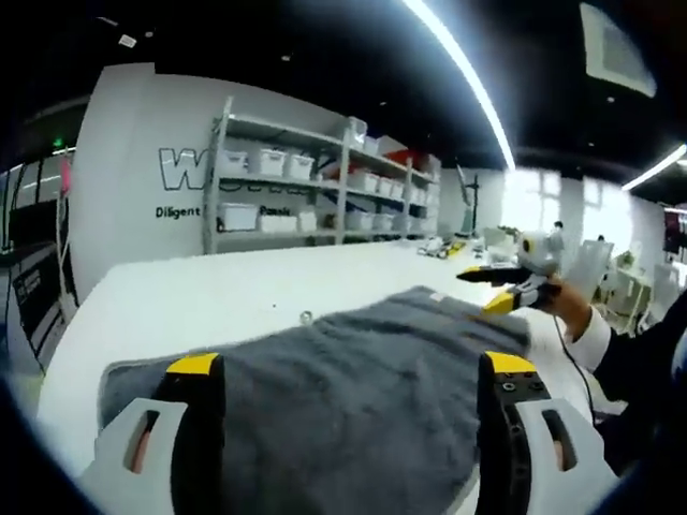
How distant is the point at column 379, row 217 from the point at column 455, row 378? Round it. Reply in plain English. Answer: The 3D distance between the point at column 455, row 378 and the point at column 379, row 217 comes to 13 feet.
Tell me how far into the scene the point at column 201, row 231 sits, measured from the camera. Round it. Reply in plain English. Answer: The point at column 201, row 231 is at a depth of 8 feet.
Which is nearer to us in this shot, the point at column 455, row 378 or the point at column 348, row 288? Reply in plain English. Answer: Weighing the point at column 455, row 378 against the point at column 348, row 288 for camera distance, the nearer is the point at column 455, row 378.
Please report the distance between the lens and the point at column 446, row 250. Round it. Reply in plain English. Answer: Measured from the camera, the point at column 446, row 250 is 4 feet away.
Looking at this photo, what's the depth of the point at column 259, row 117? Round it. Reply in plain English. Answer: The point at column 259, row 117 lies at roughly 9 feet from the camera.
